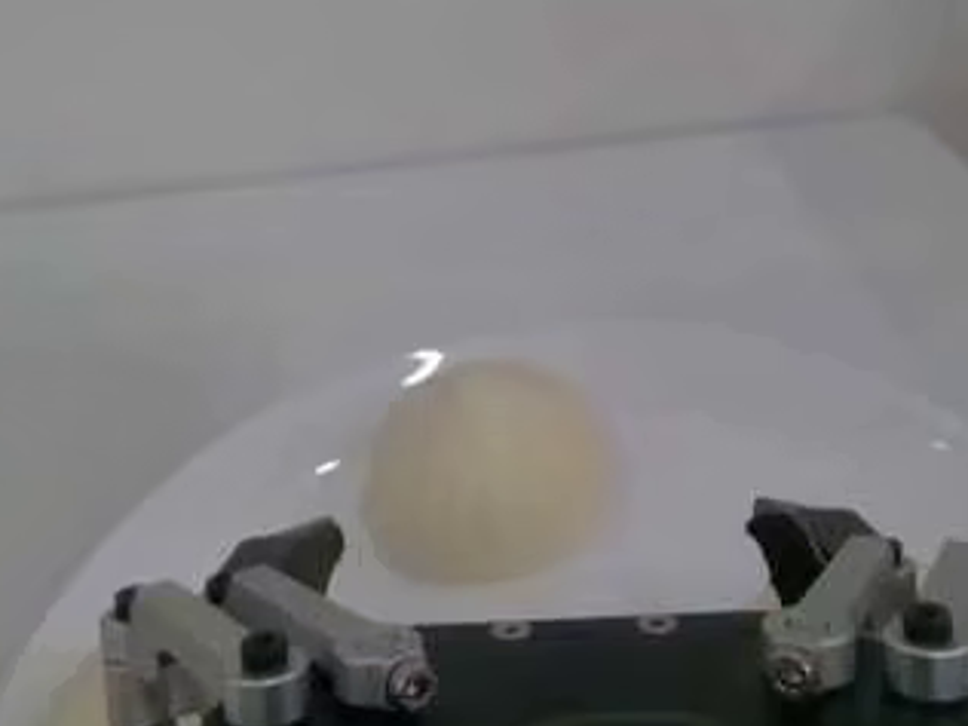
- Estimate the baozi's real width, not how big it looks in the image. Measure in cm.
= 8.7
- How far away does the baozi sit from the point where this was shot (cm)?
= 34.1
